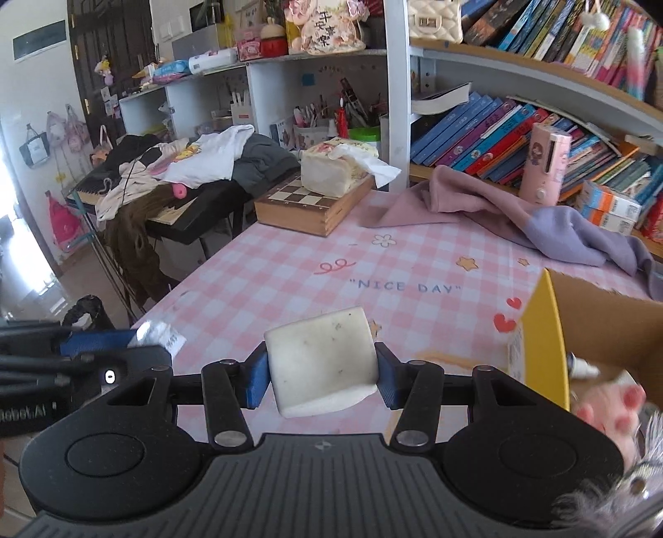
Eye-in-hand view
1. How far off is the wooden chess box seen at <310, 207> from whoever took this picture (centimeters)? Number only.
51.0
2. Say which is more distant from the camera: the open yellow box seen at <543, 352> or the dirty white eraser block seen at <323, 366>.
open yellow box
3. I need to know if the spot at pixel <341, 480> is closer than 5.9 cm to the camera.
yes
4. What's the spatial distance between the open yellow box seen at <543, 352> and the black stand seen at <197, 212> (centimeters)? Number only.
63.8
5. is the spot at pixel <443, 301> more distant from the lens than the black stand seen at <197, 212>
no
